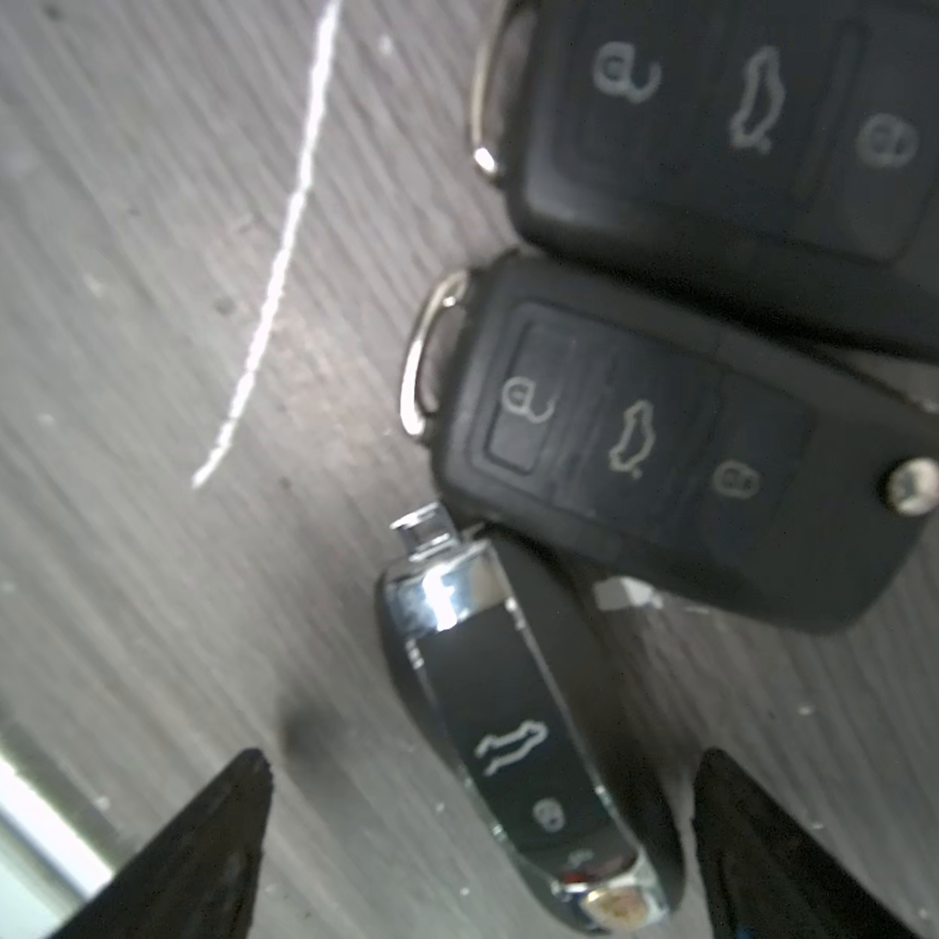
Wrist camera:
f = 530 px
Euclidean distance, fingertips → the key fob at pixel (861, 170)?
0.097 metres
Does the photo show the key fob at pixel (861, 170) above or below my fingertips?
above
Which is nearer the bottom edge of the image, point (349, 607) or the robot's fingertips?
the robot's fingertips
